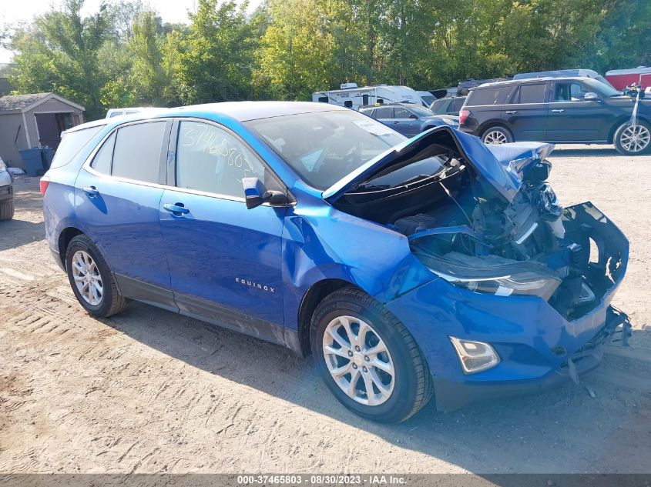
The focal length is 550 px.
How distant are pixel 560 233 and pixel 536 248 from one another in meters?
0.36

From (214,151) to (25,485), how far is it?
2.35m

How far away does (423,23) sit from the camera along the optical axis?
3297 centimetres

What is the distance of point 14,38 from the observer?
50844 millimetres

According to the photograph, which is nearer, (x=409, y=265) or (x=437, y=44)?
(x=409, y=265)

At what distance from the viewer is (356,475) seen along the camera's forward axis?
9.35 ft

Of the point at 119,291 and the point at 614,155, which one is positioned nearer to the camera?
the point at 119,291

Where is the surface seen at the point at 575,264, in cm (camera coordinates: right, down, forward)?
(157, 13, 343)

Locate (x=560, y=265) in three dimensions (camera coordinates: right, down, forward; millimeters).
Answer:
(1451, 133, 3367)

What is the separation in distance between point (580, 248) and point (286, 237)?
1.85 metres

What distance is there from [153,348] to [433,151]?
2.75m

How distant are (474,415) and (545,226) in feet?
4.32

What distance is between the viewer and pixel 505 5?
109 feet

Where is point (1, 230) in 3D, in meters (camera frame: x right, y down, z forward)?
(-5.73, -0.23, 9.65)

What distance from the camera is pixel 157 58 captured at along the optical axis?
33656 mm

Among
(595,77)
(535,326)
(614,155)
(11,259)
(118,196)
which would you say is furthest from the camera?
(595,77)

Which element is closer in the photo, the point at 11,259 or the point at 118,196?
the point at 118,196

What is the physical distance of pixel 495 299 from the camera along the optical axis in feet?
8.98

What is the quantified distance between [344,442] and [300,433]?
0.29 meters

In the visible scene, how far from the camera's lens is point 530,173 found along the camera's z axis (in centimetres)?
396

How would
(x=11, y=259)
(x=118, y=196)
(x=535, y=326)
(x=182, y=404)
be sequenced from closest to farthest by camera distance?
(x=535, y=326) → (x=182, y=404) → (x=118, y=196) → (x=11, y=259)

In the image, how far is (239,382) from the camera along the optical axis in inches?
151

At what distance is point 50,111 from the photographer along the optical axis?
2248cm
